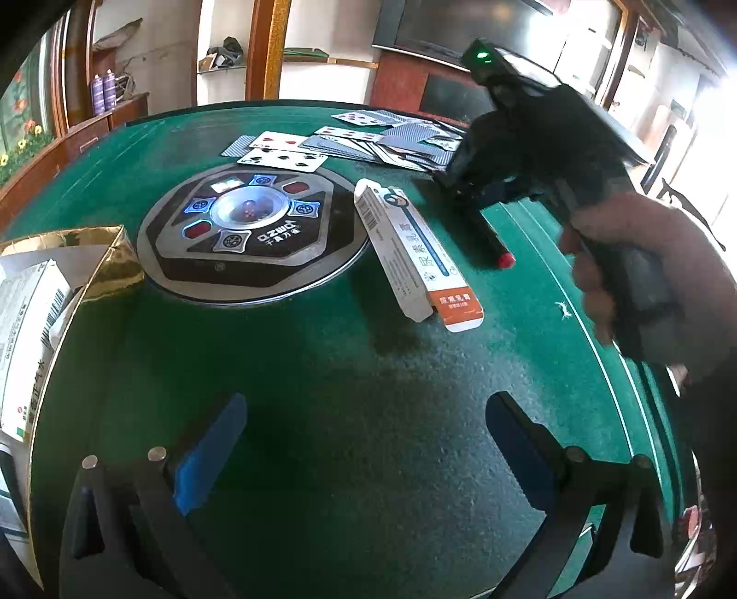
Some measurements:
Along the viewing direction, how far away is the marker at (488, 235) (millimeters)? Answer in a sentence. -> From where the picture was taken, the marker at (488, 235) is about 222 mm away.
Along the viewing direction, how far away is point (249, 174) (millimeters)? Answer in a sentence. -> From where the picture was taken, point (249, 174) is about 233 mm away.
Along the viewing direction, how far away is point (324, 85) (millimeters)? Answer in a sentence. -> From where the picture was taken, point (324, 85) is about 1128 mm away.
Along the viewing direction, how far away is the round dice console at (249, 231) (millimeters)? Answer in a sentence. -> From where the picture was taken, the round dice console at (249, 231) is about 183 mm away.
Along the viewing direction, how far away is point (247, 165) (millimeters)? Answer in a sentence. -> From where the picture was taken, point (247, 165) is about 246 mm away.
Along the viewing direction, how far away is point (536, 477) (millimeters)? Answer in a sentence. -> From where the picture was taken, point (536, 477) is about 64 mm away.
